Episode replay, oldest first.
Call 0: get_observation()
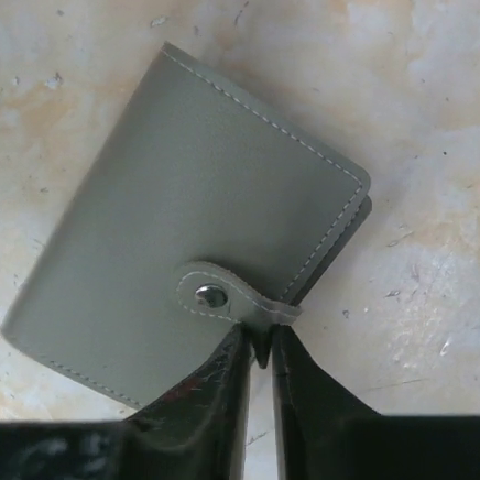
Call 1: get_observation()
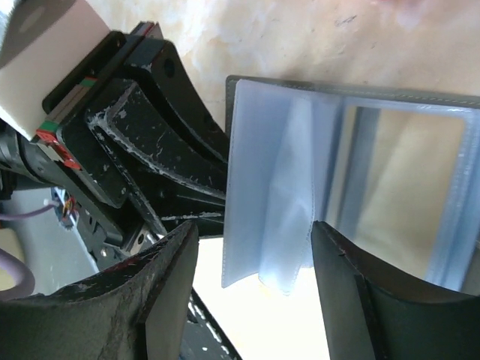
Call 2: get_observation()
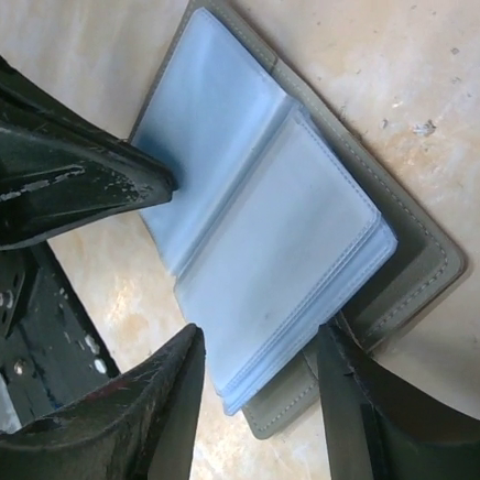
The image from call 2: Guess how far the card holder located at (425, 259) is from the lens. The depth is 14.3 cm.
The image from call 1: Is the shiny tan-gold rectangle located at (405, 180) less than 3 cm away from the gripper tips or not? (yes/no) No.
